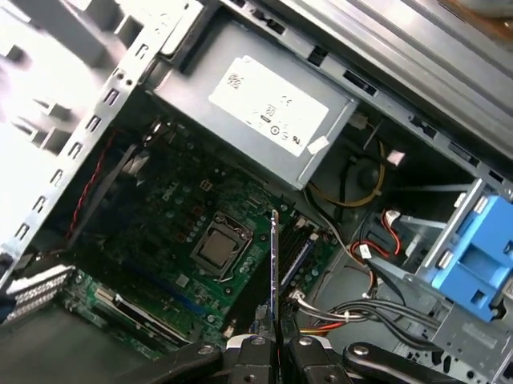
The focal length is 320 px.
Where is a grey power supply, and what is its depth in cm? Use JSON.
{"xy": [260, 99], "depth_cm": 23.3}
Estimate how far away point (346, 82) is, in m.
0.225
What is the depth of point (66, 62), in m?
0.375
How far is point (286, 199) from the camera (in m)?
0.382
